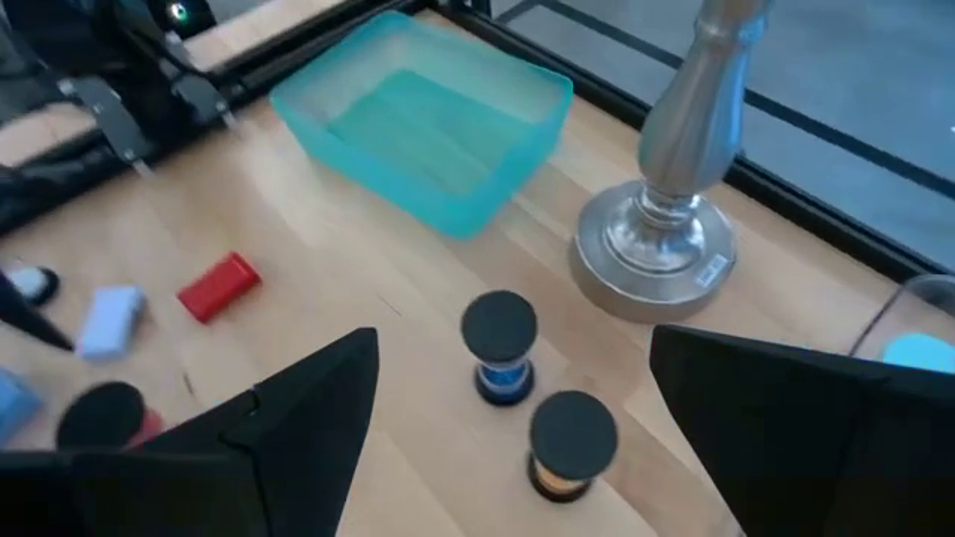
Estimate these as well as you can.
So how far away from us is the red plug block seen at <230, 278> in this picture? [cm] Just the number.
43
